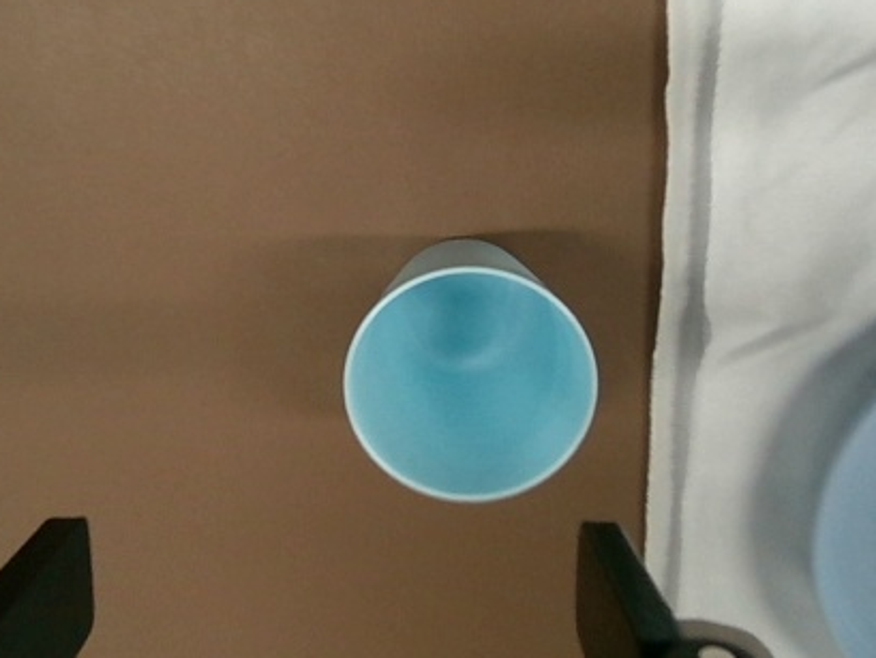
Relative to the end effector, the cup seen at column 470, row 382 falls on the right.
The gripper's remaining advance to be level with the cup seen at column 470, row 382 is 162 mm.
